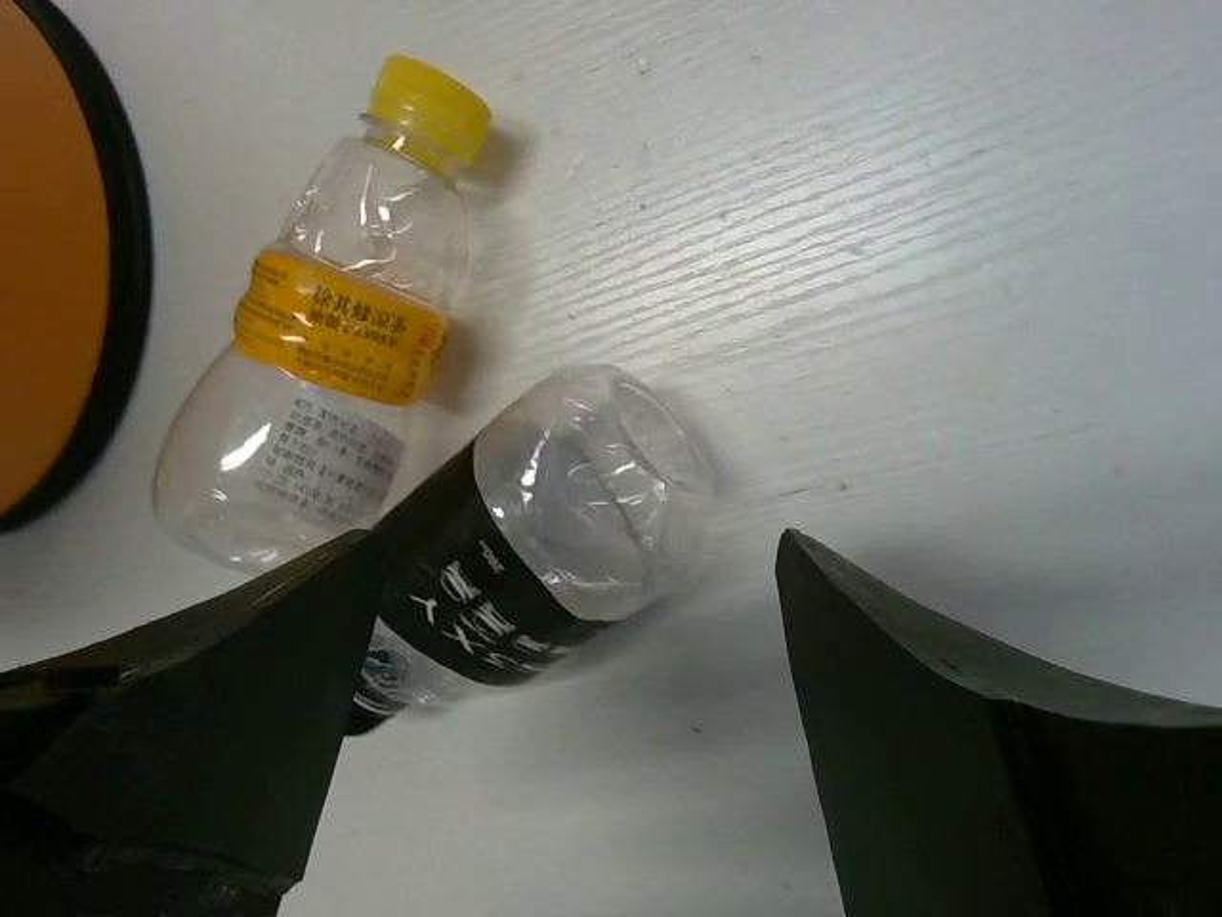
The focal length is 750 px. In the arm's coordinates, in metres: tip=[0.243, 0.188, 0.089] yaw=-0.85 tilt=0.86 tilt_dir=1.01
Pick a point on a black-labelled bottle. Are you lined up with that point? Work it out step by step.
Black-labelled bottle: pixel (526, 554)
Going straight down, the gripper lands at: (620, 533)
Offset right in the picture: about -0.019 m
Offset up in the picture: about -0.006 m
Picture right, in the arm's axes = (cos(yaw), sin(yaw)) = (cos(-0.85), sin(-0.85)) = (0.660, -0.751)
Picture up, in the arm's axes = (-sin(yaw), cos(yaw)) = (0.751, 0.660)
Move = offset right * picture right + offset up * picture up = -0.019 * (0.660, -0.751) + (-0.006) * (0.751, 0.660) = (-0.017, 0.010) m
Target = tip + move = (0.243, 0.188) + (-0.017, 0.010) = (0.226, 0.198) m
Distance to move = sqrt((-0.017)^2 + 0.010^2) = 0.01972 m
Lined up (within 0.02 m)? 0.01972 < 0.02, so yes
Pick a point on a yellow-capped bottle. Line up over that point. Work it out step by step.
Yellow-capped bottle: pixel (335, 373)
Going straight down, the gripper lands at: (620, 533)
Offset right in the picture: about -0.079 m
Offset up in the picture: about 0.037 m
Picture right, in the arm's axes = (cos(yaw), sin(yaw)) = (cos(-0.85), sin(-0.85)) = (0.660, -0.751)
Picture up, in the arm's axes = (-sin(yaw), cos(yaw)) = (0.751, 0.660)
Move = offset right * picture right + offset up * picture up = -0.079 * (0.660, -0.751) + 0.037 * (0.751, 0.660) = (-0.024, 0.084) m
Target = tip + move = (0.243, 0.188) + (-0.024, 0.084) = (0.219, 0.272) m
Distance to move = sqrt((-0.024)^2 + 0.084^2) = 0.087 m
Lined up already (within 0.02 m)? 0.087 >= 0.02, so no
